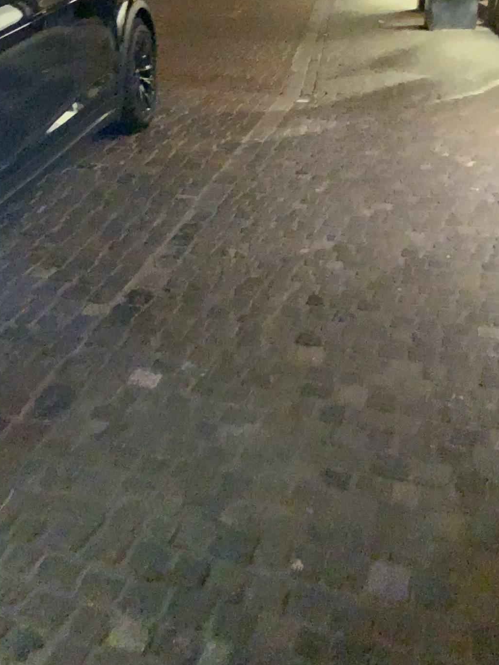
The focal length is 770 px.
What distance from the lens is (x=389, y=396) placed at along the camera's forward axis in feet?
7.99

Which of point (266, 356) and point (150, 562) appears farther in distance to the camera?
point (266, 356)

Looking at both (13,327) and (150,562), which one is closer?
(150,562)

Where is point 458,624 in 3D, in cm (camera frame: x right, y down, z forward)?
(44, 62, 166)

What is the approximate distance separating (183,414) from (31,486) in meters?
0.51

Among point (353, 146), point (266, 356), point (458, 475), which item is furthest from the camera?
point (353, 146)

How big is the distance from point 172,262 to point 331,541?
171 centimetres

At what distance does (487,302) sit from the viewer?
9.90ft

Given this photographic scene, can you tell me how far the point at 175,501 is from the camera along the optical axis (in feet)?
6.50

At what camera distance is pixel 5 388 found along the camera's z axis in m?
2.41

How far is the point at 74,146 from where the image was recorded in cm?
448

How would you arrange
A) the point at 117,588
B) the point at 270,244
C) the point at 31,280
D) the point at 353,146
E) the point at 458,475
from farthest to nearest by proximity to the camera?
the point at 353,146 > the point at 270,244 > the point at 31,280 > the point at 458,475 > the point at 117,588

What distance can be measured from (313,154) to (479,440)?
9.65 ft

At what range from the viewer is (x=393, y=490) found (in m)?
2.04

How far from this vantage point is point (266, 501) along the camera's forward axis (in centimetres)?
199

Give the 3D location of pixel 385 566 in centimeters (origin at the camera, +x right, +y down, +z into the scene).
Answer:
(31, 54, 180)

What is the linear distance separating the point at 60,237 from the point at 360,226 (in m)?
1.43

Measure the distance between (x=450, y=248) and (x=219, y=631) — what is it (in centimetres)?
234

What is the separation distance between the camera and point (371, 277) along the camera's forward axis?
3216mm

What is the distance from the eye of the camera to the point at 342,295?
3058mm

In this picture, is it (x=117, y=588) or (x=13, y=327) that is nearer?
(x=117, y=588)

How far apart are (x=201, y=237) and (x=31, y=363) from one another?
1249 millimetres

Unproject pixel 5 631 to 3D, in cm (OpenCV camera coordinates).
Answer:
(-51, 62, 162)
